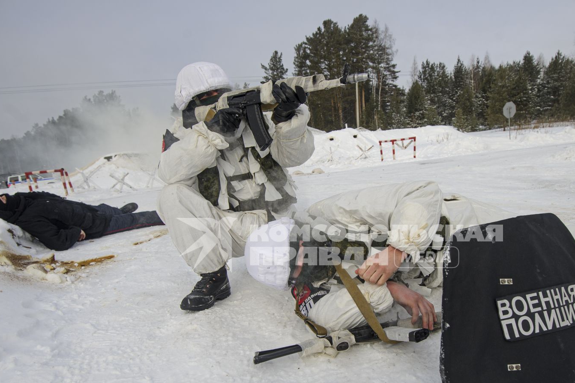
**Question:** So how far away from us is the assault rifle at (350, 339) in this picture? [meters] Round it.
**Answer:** about 1.5m

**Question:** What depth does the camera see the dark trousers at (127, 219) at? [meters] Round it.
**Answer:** about 3.8m

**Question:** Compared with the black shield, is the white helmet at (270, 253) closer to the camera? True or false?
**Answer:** false

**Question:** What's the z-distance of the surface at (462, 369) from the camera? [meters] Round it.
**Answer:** about 1.2m

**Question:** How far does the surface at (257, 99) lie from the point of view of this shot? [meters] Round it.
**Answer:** about 2.0m

